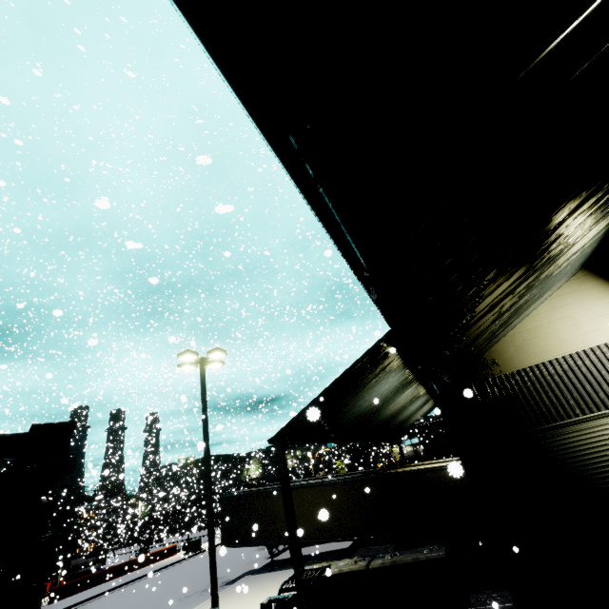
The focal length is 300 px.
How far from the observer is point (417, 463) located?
21.3 m

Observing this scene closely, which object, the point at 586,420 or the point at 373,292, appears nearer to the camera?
the point at 373,292

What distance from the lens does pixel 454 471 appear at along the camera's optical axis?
3.72 meters

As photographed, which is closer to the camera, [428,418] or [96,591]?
[96,591]

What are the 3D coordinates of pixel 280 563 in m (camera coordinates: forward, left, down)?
(18.36, 1.46, 15.63)

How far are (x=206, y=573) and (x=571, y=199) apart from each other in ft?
98.6

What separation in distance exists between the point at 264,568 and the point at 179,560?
59.6 feet

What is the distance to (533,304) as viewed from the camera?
827 centimetres

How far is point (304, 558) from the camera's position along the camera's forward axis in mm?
18203

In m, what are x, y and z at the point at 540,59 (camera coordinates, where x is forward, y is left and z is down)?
(2.04, -1.57, -1.64)

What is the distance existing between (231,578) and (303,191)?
25348 mm

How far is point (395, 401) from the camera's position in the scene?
1772 cm

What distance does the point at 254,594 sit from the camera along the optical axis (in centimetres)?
1395

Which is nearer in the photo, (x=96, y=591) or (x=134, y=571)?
(x=96, y=591)

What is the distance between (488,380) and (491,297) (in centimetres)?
475

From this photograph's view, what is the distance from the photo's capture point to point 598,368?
792 centimetres

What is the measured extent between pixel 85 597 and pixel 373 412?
27511 millimetres

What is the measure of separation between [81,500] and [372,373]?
136 feet

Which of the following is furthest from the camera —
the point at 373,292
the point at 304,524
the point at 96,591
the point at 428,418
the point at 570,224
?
the point at 428,418

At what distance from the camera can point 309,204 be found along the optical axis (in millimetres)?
1853

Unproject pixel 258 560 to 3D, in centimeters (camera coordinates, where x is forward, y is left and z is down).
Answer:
(2209, 335, 1861)

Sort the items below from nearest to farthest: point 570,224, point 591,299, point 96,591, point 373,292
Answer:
point 373,292 < point 570,224 < point 591,299 < point 96,591

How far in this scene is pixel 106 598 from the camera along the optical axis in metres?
22.7
